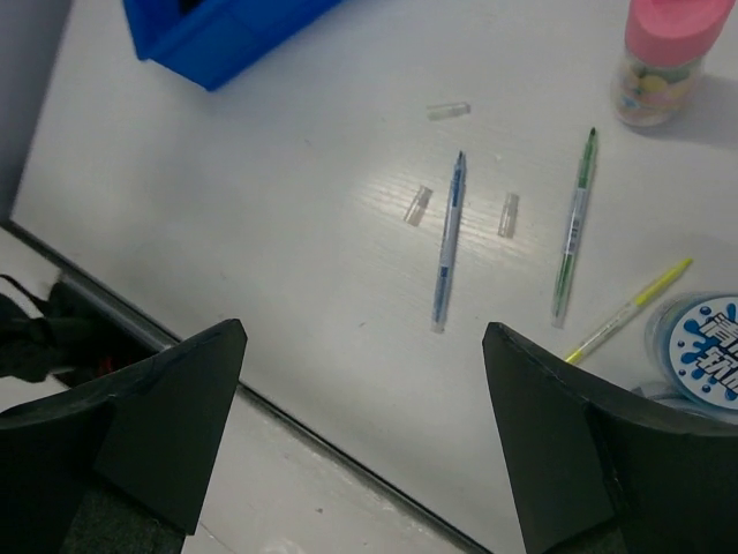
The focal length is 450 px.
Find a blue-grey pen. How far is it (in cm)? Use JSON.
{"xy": [450, 239], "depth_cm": 36.5}
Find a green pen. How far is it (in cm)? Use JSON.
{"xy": [580, 201], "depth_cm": 32.0}
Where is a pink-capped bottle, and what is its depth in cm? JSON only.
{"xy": [670, 34], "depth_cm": 20.4}
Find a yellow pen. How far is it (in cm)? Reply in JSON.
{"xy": [664, 282], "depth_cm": 29.9}
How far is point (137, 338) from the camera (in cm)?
49.8
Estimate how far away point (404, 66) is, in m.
0.388
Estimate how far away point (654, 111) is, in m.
0.282
